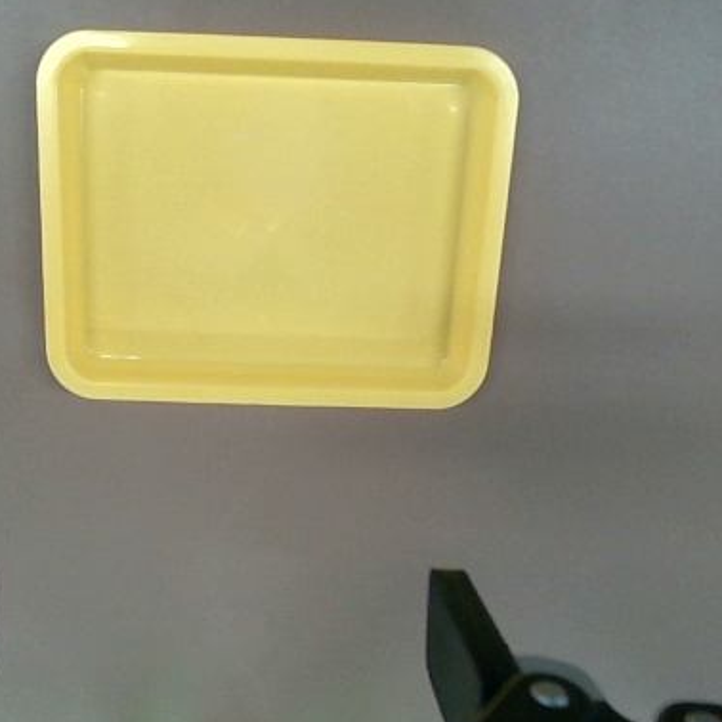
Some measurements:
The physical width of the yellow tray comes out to 0.33 metres.
